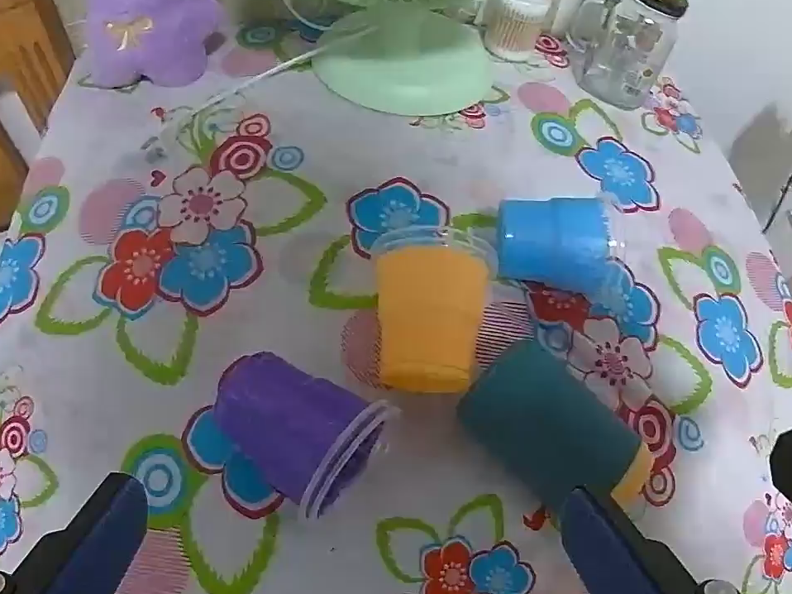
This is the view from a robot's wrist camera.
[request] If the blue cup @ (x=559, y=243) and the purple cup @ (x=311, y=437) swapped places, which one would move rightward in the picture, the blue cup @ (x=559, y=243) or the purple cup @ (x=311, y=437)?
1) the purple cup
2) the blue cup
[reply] 1
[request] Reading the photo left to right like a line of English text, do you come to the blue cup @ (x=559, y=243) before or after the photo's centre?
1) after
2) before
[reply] 1
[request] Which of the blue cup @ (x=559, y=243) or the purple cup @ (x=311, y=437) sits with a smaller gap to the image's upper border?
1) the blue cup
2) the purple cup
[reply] 1
